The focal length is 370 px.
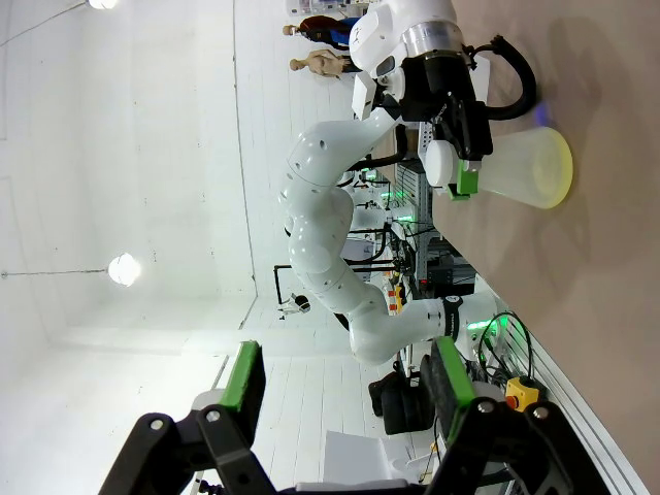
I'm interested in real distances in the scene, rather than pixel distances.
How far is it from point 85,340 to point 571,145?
190.37 inches

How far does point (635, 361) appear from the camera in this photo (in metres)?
0.262

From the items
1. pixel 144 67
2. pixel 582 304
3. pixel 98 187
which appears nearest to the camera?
pixel 582 304

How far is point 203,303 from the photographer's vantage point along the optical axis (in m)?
4.836

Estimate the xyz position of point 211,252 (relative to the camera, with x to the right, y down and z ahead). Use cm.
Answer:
(-165.8, 0.8, 488.9)

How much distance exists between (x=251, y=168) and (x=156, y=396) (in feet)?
9.732

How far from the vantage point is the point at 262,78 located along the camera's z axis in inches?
168.50

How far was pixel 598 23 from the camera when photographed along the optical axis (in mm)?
263

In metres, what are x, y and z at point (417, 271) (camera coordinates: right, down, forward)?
(0.472, 0.114, 2.065)

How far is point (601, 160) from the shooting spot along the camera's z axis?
314 mm

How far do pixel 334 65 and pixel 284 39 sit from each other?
2.408 ft

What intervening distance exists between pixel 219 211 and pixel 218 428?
4922 mm

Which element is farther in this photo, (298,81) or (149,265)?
(149,265)

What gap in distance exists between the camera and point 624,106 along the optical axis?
10.29 inches

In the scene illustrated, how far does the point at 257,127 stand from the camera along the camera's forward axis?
4.476 meters

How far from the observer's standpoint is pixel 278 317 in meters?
4.582

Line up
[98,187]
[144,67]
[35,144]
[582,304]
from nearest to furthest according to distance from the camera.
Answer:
[582,304] → [35,144] → [144,67] → [98,187]

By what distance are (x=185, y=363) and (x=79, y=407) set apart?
123.9 centimetres

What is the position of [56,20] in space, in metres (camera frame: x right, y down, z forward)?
(-3.617, -3.018, 3.153)

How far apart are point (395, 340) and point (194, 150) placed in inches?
170.66

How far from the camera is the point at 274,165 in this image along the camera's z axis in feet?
15.317

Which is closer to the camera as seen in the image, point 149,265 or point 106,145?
point 106,145

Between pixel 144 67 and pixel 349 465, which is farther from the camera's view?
pixel 144 67
